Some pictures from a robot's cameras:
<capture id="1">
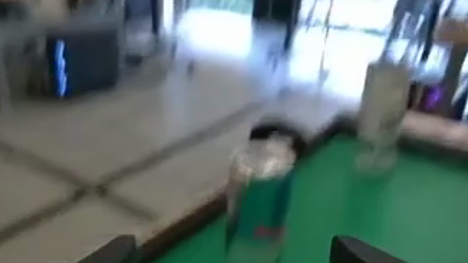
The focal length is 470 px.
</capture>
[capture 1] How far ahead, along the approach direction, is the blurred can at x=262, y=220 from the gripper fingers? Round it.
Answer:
Roughly 0.25 m ahead of the tips.
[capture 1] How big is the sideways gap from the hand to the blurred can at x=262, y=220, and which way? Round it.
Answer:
Approximately 0.05 m to the right.
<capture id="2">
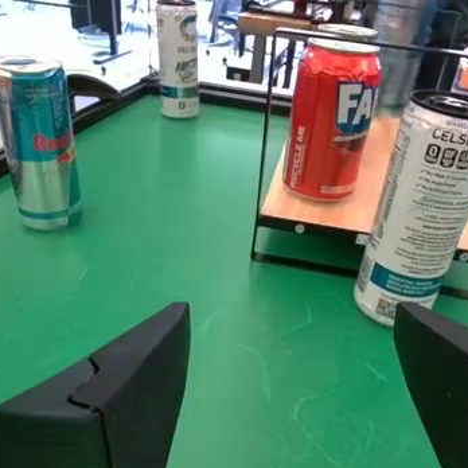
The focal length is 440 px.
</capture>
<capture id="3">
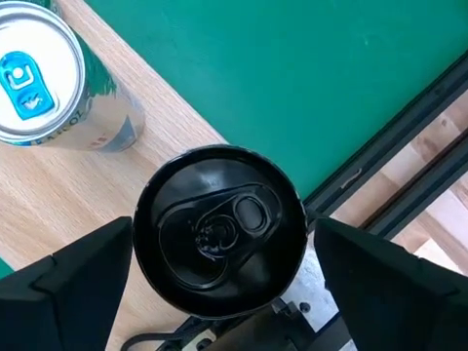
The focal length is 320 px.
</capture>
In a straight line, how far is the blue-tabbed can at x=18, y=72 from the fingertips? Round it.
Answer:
roughly 0.10 m
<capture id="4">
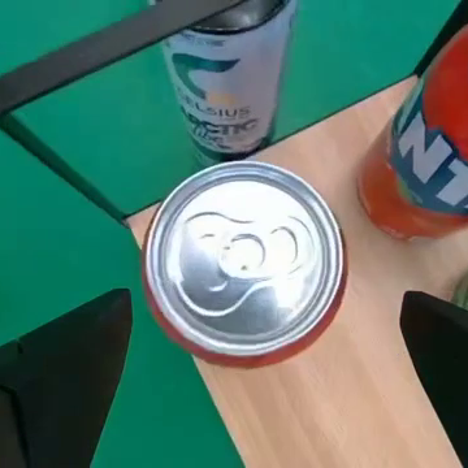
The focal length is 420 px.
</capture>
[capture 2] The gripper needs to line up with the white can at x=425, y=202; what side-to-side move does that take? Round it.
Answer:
I'd say 0.09 m to the right.
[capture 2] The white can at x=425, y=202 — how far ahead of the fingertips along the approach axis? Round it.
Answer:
That'd be 0.16 m.
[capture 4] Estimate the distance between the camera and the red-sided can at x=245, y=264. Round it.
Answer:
Depth: 0.12 m.
